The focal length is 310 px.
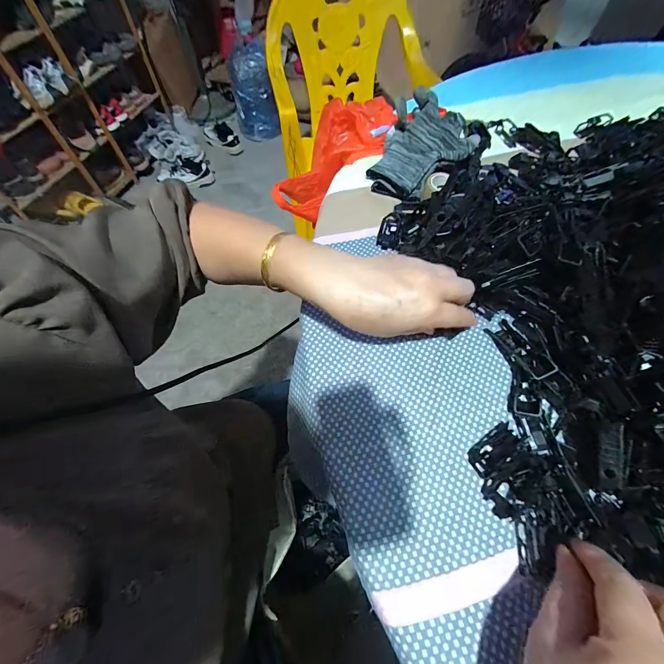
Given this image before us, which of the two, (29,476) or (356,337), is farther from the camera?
(356,337)

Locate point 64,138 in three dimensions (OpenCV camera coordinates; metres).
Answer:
(-1.276, -0.925, 1.475)

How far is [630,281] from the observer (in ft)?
0.76

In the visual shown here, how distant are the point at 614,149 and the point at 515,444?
0.37 m

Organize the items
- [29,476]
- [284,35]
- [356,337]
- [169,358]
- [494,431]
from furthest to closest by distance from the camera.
[284,35], [169,358], [356,337], [494,431], [29,476]

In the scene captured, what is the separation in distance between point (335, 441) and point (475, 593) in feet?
0.42

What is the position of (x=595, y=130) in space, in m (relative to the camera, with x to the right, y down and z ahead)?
(0.375, -0.286, 0.439)

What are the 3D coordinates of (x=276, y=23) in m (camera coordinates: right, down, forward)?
(-0.191, -1.068, 1.071)

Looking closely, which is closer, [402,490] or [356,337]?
[402,490]

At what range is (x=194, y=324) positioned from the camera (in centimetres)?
127.3

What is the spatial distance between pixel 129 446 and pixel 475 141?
0.49 metres

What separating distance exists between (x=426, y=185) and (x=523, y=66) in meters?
0.42

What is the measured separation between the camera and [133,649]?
0.18m

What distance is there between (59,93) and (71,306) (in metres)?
1.86

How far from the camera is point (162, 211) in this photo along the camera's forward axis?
0.936 feet

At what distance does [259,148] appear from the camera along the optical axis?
1.97 m

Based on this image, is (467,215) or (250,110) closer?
(467,215)

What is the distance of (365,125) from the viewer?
0.46m

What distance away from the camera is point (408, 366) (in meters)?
0.28

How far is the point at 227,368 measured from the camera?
1.17m

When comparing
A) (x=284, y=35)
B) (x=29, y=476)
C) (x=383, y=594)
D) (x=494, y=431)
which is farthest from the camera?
(x=284, y=35)

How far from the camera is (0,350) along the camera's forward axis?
0.494ft

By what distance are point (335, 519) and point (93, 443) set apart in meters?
0.70
